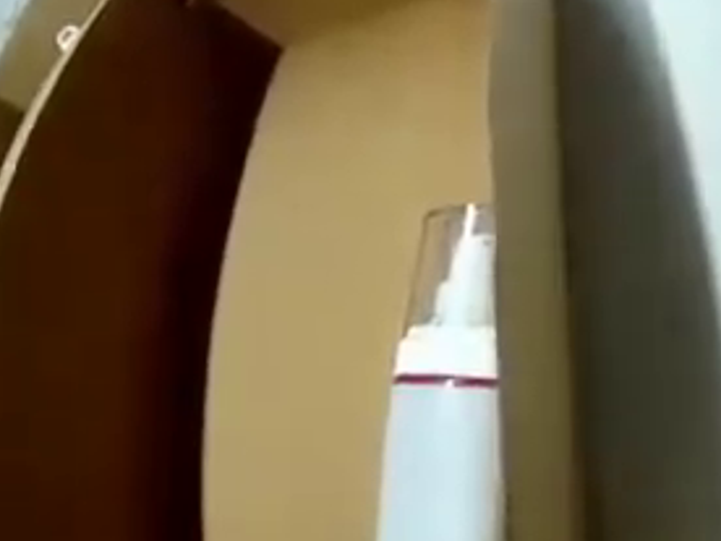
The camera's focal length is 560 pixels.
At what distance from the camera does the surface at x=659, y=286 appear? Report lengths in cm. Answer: 12.1 cm
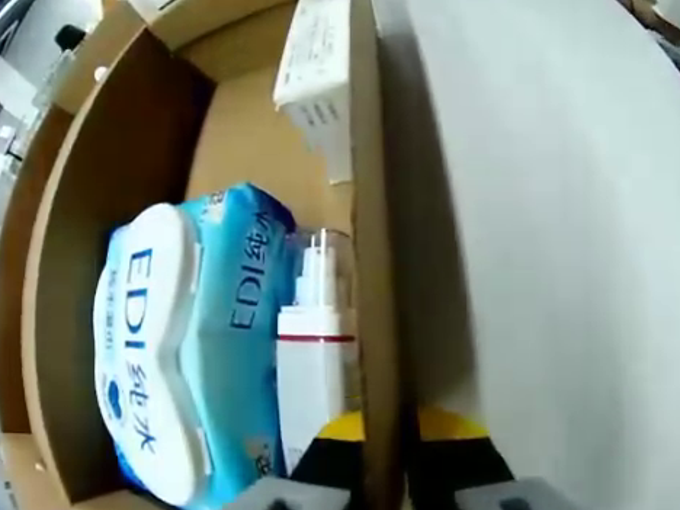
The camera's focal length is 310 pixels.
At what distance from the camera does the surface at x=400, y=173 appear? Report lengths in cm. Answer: 15.4 cm
